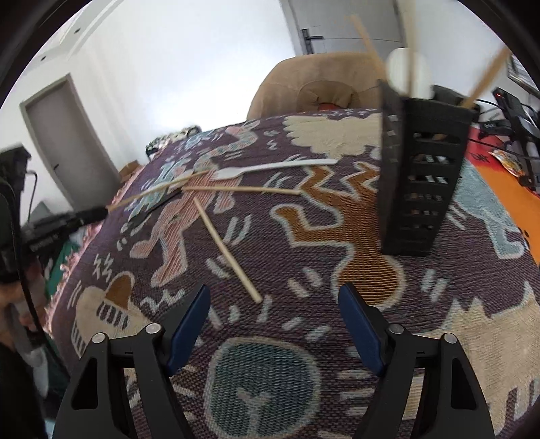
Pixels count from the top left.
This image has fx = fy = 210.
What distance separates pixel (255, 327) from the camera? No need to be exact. Roughly 0.14 m
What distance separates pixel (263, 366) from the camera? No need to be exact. Roughly 0.12 m
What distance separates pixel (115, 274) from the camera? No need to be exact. Roughly 0.21 m
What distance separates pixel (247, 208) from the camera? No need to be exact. Roughly 0.23 m
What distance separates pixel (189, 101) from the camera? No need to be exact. Roughly 1.53 m
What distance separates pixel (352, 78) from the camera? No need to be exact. Roughly 0.47 m
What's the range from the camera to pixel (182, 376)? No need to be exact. Roughly 0.12 m
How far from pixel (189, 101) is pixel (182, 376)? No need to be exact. Roughly 2.06 m
